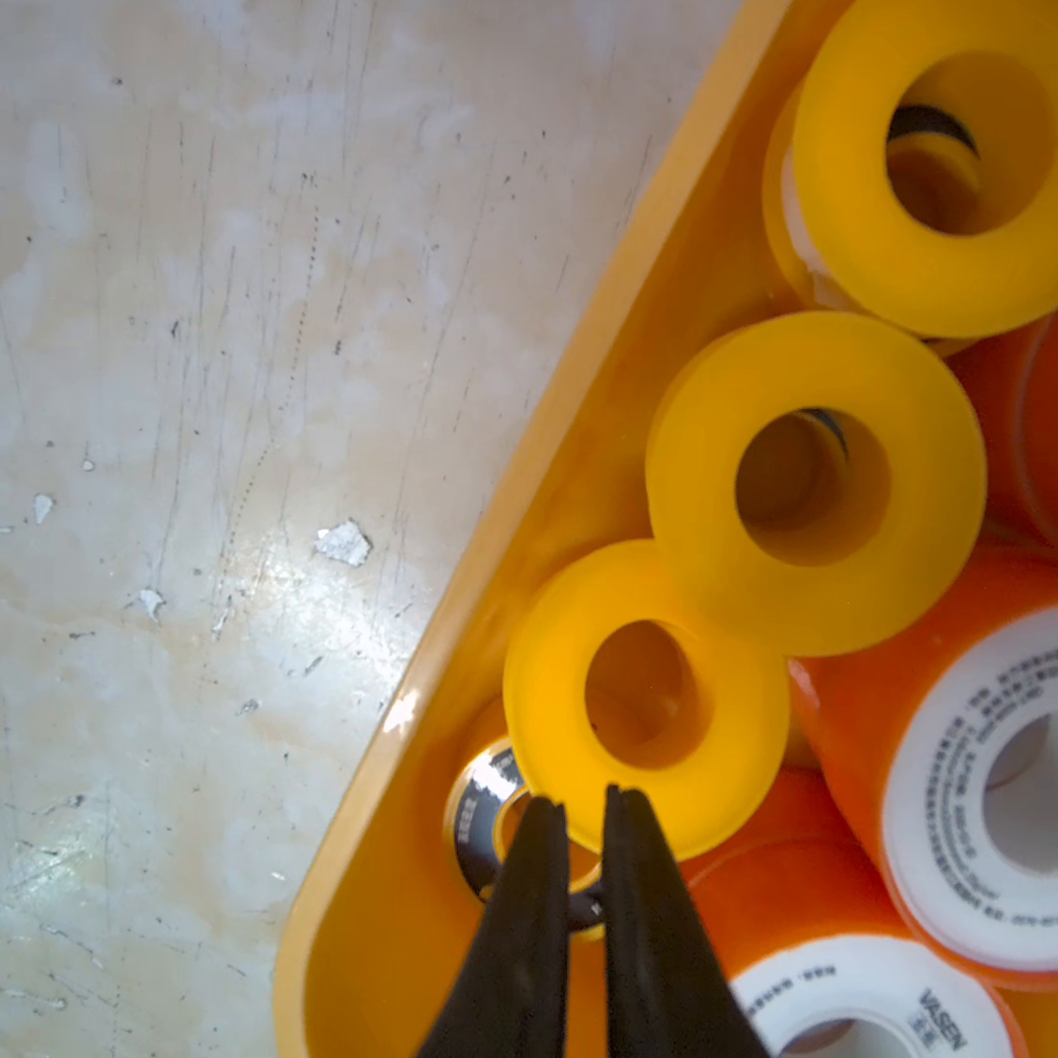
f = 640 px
Operator: If this photo were flipped horizontally, left to right, would the all-yellow roll at 991,32 be on the left or right side of the yellow roll at 819,573?
Robot: Left
Operator: Which has fewer pixel columns between it and the image's right edge: the yellow roll at 819,573 or the all-yellow roll at 991,32?
Robot: The all-yellow roll
Operator: If the photo were read like a map with north at the top, which of the all-yellow roll at 991,32 or the yellow roll at 819,573 would be further south?
Robot: The yellow roll
